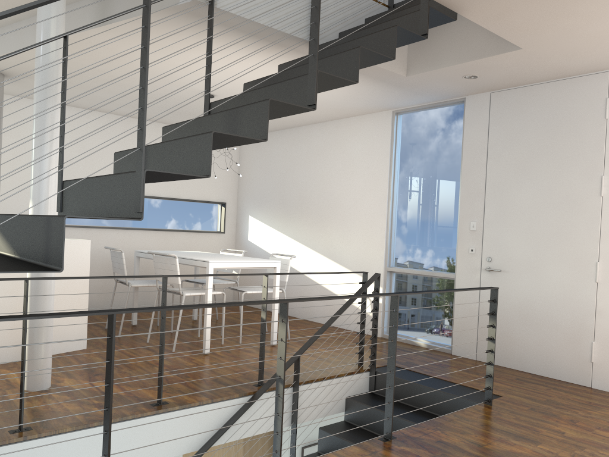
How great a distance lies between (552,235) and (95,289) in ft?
15.2

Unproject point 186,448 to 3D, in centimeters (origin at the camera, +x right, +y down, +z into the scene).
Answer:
(-65, 114, 292)

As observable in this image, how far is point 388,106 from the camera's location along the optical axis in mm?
4939

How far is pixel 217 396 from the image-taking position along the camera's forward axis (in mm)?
3087

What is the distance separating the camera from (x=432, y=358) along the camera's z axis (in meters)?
4.32

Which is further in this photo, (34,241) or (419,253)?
(419,253)

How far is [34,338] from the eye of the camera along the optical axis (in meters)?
3.01

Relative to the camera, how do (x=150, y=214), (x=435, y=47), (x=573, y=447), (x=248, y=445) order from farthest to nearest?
(x=150, y=214) → (x=248, y=445) → (x=435, y=47) → (x=573, y=447)

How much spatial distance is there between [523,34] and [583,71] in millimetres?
904

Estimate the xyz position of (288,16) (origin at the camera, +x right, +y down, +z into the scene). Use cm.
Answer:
(-10, -139, 324)

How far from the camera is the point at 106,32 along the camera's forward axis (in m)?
3.38

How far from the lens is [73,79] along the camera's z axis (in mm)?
4535

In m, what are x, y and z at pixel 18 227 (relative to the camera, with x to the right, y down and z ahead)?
(-1.08, -0.06, 2.00)

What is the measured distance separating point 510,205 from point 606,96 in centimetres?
99

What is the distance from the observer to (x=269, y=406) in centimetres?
329

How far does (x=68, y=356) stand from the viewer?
150 inches

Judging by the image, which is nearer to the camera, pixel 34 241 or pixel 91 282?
pixel 34 241

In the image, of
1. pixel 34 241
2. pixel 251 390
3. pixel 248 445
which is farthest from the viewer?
pixel 248 445

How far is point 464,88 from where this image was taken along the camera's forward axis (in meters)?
4.25

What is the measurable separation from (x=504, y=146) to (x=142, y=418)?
3286mm

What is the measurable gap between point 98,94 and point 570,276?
4.40 m

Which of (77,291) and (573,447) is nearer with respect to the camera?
(573,447)

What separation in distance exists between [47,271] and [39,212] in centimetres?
165
